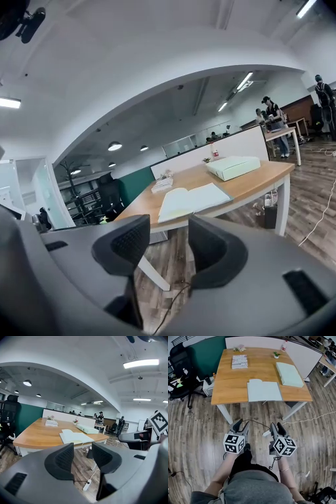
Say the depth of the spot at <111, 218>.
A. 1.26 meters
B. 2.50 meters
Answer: A
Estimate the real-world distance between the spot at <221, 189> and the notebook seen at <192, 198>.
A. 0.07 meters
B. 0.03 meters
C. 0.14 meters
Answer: C
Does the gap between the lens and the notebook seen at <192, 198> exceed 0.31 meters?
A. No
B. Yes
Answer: B
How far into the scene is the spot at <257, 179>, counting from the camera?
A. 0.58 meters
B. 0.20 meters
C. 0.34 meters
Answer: C
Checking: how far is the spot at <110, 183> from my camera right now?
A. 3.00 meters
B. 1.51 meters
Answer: B
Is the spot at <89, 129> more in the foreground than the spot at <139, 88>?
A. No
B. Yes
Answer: A
